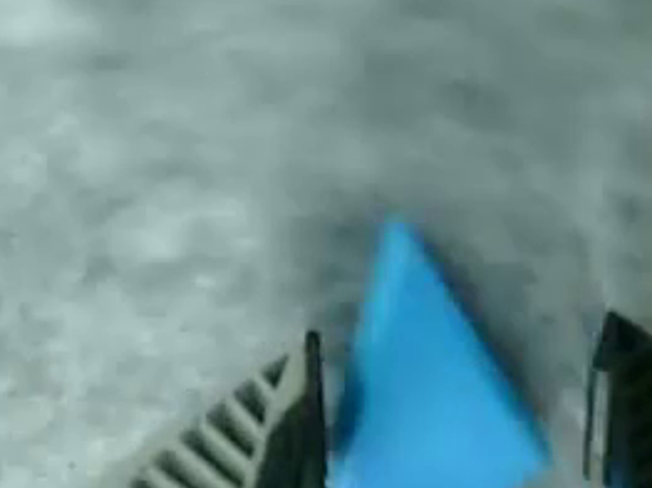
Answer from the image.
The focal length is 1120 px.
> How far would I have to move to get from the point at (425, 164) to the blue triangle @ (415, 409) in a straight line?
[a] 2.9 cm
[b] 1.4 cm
[a] 2.9 cm
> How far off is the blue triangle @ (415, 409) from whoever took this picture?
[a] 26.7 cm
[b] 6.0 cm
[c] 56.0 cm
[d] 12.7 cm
[d] 12.7 cm
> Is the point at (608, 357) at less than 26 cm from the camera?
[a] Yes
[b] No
[a] Yes
